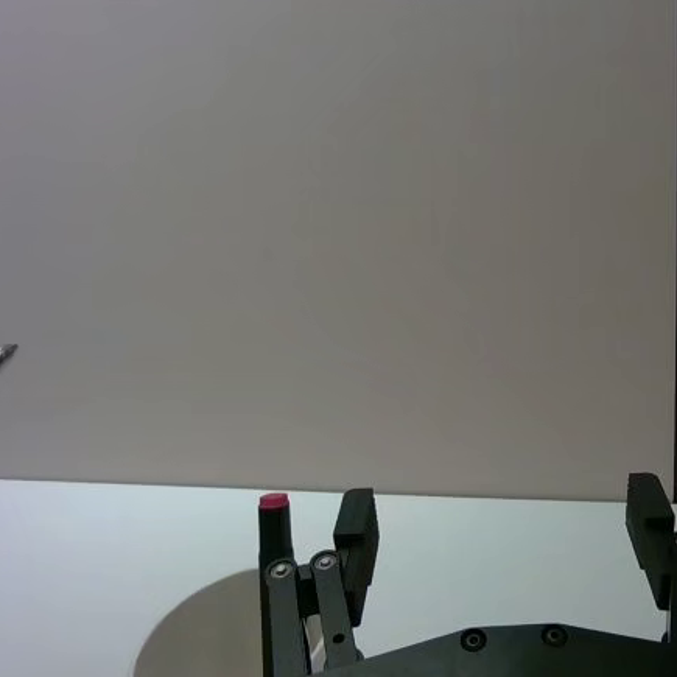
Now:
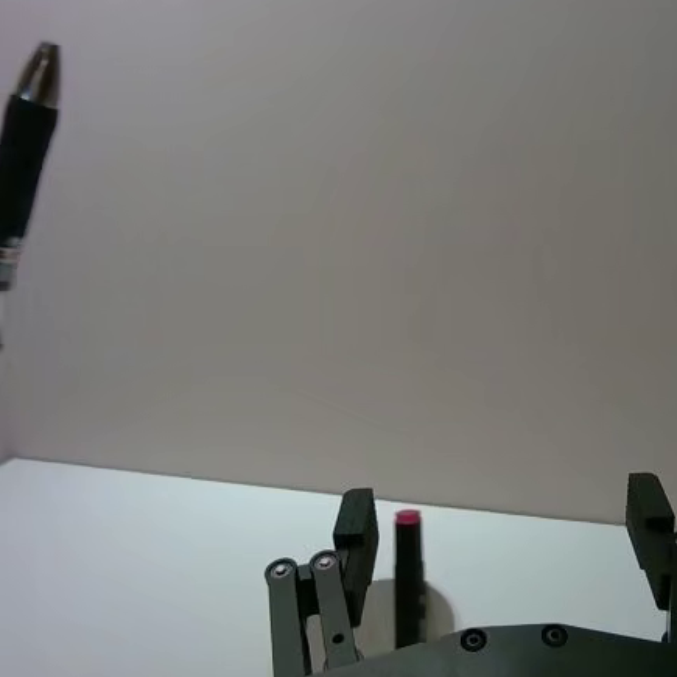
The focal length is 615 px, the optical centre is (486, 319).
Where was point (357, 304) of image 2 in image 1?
[223, 280]
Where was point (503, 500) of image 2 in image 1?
[387, 481]
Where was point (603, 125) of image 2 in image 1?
[479, 90]
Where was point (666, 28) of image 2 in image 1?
out of view
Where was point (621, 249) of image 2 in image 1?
[500, 219]
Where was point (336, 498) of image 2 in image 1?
[208, 491]
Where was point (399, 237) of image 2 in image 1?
[267, 207]
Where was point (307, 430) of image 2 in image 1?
[172, 419]
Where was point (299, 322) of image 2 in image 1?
[158, 301]
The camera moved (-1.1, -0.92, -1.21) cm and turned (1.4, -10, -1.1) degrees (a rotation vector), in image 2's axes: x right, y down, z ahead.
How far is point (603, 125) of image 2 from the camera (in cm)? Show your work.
In image 1: (479, 90)
Lens distortion: small
Corrected for the turn = (479, 90) rotated by (-1.4, 10, 1.1) degrees = (591, 105)
Disparity in y = 105 - 125 = -20 px
Pixels from centre = 105 - 319 = -214 px
Depth = (focal length · move down - pixels from centre · move ahead) / disparity = (615 · (-0.92) - (-214) · (-1.21)) / (-20) = (-565.8 - 258.94) / (-20) = -824.74 / (-20) = 41.2 cm
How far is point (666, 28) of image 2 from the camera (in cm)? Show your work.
In image 1: out of view, so can't triangulate
Depth by eye ≈ 38.4 cm
